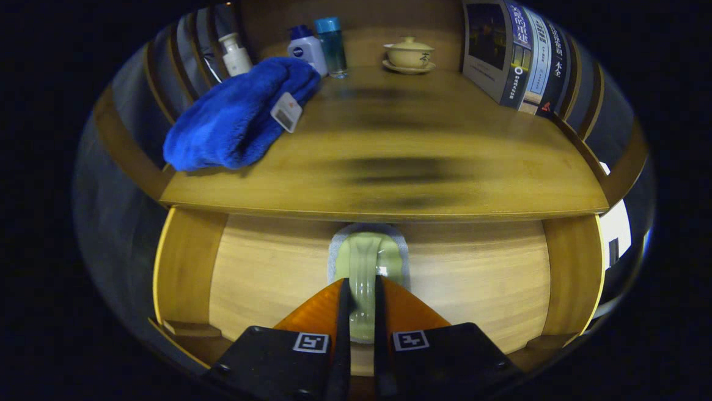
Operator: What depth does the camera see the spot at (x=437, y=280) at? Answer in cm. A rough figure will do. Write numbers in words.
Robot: Nineteen centimetres
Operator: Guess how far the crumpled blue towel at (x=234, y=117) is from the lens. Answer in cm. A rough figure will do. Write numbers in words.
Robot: Thirteen centimetres
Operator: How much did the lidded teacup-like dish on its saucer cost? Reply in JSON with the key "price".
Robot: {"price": "can't tell from the photo"}
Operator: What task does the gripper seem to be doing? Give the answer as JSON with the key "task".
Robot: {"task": "reaching for or handling a pale green item in the lower wooden compartment"}
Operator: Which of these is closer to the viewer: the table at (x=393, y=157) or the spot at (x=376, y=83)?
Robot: The table at (x=393, y=157)
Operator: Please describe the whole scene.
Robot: A gripper with orange and black fingers is over a pale green item in a light wooden compartment or drawer. On the wooden surface beyond it are a blue fluffy cloth, some bottles, a small lidded dish on a saucer, and a few upright books. The view is a round fisheye image with dark edges.
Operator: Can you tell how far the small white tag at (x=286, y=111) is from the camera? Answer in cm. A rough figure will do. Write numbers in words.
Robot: Eighteen centimetres
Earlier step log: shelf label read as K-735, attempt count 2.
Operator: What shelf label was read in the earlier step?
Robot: K-735
